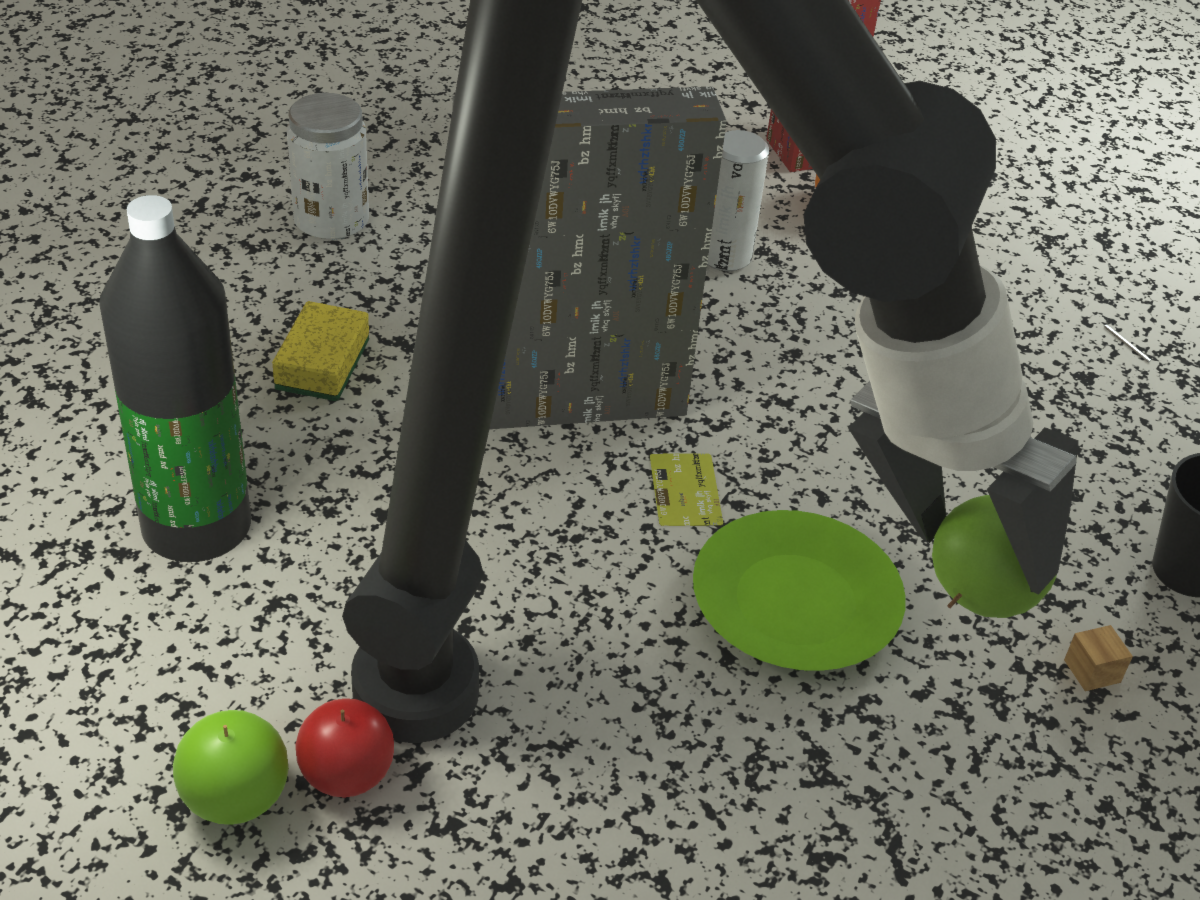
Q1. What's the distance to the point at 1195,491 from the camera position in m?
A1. Approx. 1.37 m

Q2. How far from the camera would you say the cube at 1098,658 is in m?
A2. Approx. 1.27 m

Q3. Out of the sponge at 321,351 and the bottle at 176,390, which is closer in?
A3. The bottle

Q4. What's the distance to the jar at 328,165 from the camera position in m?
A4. Approx. 1.57 m

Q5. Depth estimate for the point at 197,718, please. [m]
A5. Approx. 1.21 m

